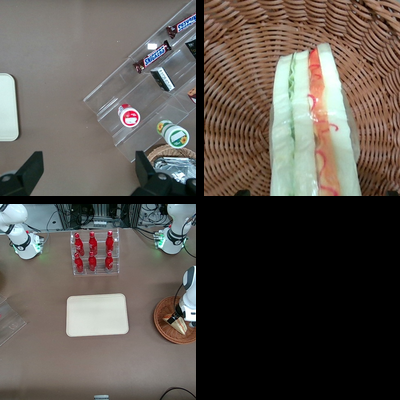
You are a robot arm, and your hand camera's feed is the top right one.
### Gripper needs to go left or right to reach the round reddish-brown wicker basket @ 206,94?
left

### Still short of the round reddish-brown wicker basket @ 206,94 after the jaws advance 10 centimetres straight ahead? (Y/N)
N

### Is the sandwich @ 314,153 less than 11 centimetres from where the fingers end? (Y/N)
Y

